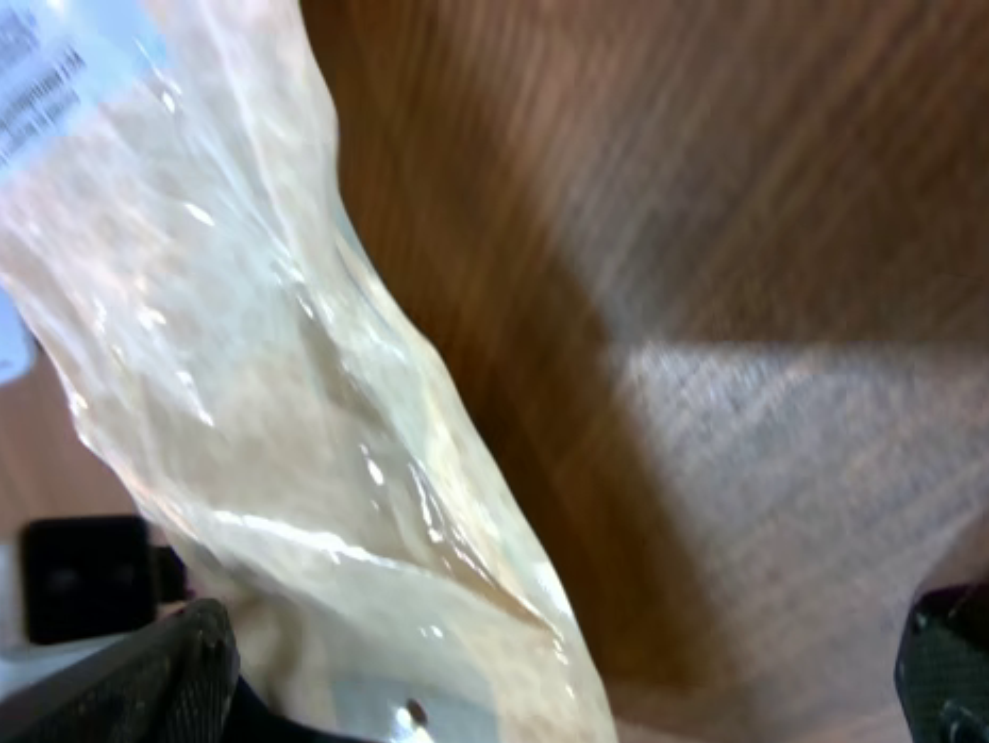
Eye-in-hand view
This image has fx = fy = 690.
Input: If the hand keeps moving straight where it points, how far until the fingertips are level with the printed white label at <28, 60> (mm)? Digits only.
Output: 65
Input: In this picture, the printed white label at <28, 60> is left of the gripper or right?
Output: left
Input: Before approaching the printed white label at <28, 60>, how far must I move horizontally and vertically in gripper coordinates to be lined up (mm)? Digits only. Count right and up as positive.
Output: (-99, 73)
